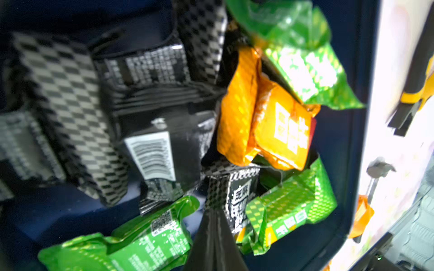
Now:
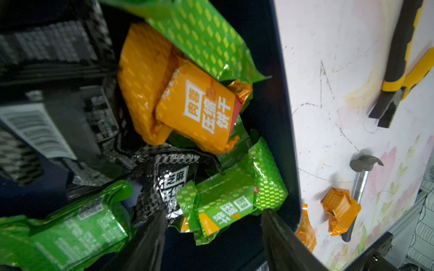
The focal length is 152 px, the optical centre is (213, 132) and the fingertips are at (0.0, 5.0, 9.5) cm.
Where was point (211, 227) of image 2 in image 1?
[272, 239]
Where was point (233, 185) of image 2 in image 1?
[295, 199]
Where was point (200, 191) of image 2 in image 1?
[266, 206]
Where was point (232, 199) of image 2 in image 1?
[295, 213]
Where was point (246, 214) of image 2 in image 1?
[300, 225]
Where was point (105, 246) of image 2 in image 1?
[171, 259]
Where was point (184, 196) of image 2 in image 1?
[253, 211]
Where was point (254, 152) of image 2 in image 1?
[315, 168]
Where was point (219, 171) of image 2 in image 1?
[278, 185]
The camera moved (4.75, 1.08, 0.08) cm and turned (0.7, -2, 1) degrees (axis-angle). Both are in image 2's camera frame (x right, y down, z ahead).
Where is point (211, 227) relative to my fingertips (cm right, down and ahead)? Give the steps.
Match in image 1: (272, 239)
Lens distortion: small
With the camera's turn undone = (272, 239) rotated by (-0.7, 2, -1) degrees = (281, 242)
Disparity in x = 281 - 211 = 70 px
Pixels from centre = 281 - 213 = 68 px
Depth = (focal length · move right - pixels from centre · move ahead) / disparity = (152 · 4.75 - 68 · 0.08) / 70 = (722 - 5.44) / 70 = 716.56 / 70 = 10.2 cm
Right of the camera ≈ -0.1 cm
Down from the camera ≈ 6.0 cm
Offset = (right, down, depth) - fingertips = (-0.1, 6.0, 10.2) - (0.0, 5.0, 9.5) = (-0.1, 1.0, 0.7) cm
Between the fingers? maybe
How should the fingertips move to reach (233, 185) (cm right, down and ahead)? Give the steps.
Match in image 1: (295, 199)
Lens distortion: small
With the camera's turn undone = (295, 199) rotated by (-0.7, 2, -1) degrees = (304, 201)
Disparity in x = 304 - 233 = 71 px
Pixels from centre = 304 - 213 = 91 px
Depth = (focal length · move right - pixels from centre · move ahead) / disparity = (152 · 4.75 - 91 · 0.08) / 71 = (722 - 7.28) / 71 = 714.72 / 71 = 10.1 cm
Right of the camera ≈ 1.3 cm
Down from the camera ≈ 3.3 cm
Offset = (right, down, depth) - fingertips = (1.3, 3.3, 10.1) - (0.0, 5.0, 9.5) = (1.3, -1.7, 0.6) cm
Between the fingers? maybe
